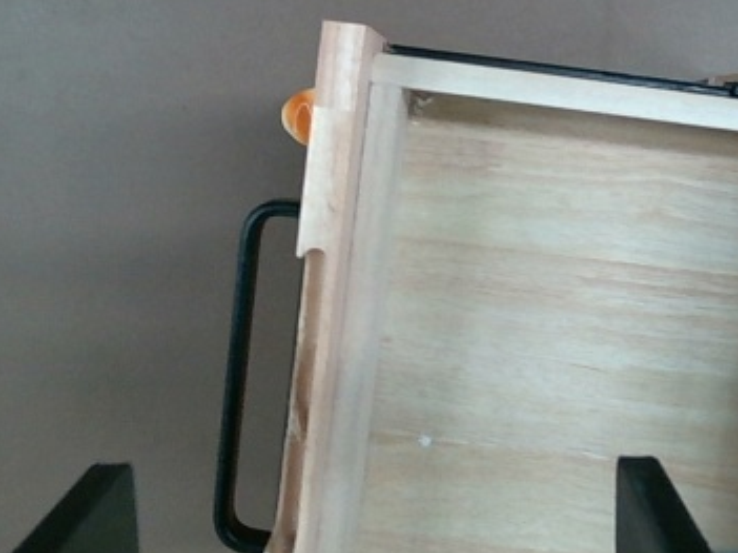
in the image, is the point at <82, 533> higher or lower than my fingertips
lower
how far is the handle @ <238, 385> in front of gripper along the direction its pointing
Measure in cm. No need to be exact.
20 centimeters
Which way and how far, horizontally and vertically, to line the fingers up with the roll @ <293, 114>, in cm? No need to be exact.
9 centimeters left, 2 centimeters up
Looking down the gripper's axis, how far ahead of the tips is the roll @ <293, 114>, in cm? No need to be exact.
44 centimeters
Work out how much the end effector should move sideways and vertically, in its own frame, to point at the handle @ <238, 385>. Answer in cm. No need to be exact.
8 centimeters left, 8 centimeters down
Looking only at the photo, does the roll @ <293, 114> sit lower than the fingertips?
no
